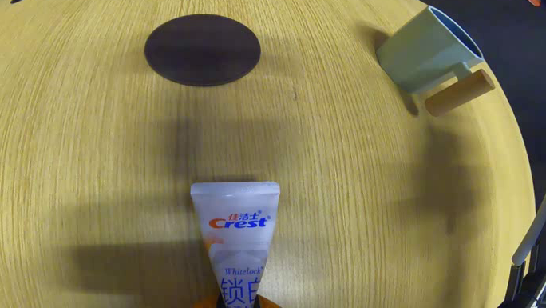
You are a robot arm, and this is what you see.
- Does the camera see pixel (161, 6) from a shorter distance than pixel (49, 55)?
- No
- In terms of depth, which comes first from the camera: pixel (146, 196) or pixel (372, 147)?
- Pixel (146, 196)
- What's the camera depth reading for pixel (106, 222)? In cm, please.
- 16.6 cm
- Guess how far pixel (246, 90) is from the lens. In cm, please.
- 24.6 cm
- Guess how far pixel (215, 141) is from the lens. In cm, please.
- 21.8 cm
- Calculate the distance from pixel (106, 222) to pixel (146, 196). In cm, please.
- 4.2 cm
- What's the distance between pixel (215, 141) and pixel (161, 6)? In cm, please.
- 23.0 cm
